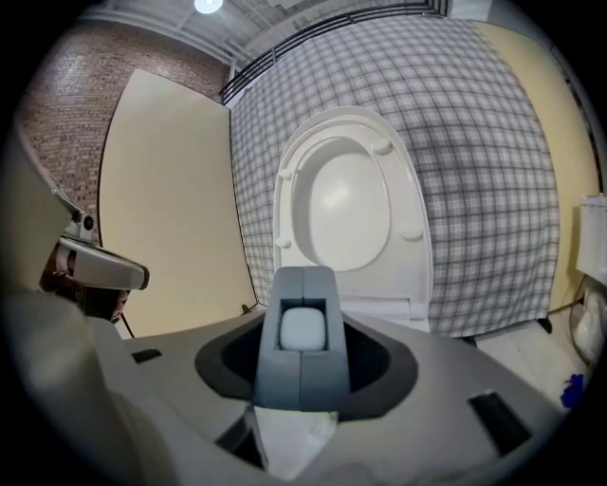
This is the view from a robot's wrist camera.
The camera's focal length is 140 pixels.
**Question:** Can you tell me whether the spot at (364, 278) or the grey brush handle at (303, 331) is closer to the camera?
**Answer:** the grey brush handle at (303, 331)

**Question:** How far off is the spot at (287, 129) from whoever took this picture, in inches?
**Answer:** roughly 25 in

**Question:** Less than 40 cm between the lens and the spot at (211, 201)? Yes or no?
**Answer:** no

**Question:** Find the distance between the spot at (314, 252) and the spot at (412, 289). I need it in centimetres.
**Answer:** roughly 25 cm

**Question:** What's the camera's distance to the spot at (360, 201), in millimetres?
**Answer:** roughly 317 mm

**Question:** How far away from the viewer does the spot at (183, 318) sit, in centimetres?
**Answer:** roughly 62 cm

